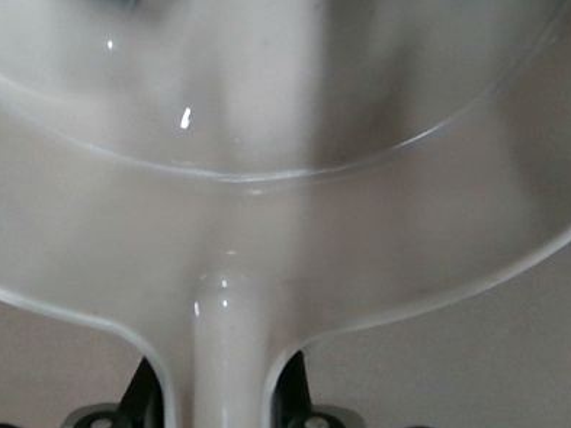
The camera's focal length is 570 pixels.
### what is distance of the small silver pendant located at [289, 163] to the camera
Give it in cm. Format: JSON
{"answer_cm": null}

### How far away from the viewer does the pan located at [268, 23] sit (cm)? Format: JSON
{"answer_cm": 17.3}

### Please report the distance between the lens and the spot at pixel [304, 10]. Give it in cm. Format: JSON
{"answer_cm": 17.2}

